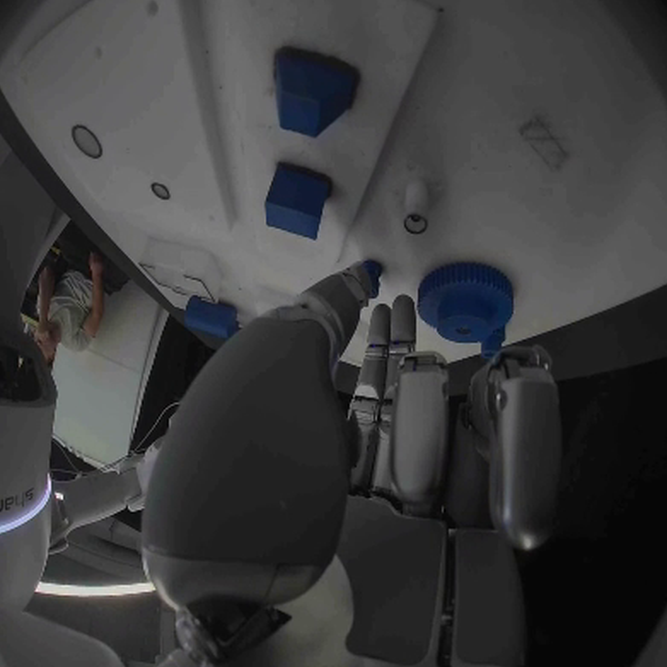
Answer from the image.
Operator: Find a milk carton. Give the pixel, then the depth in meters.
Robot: no milk carton in view
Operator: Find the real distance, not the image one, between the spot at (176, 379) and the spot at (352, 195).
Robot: 1.583 meters
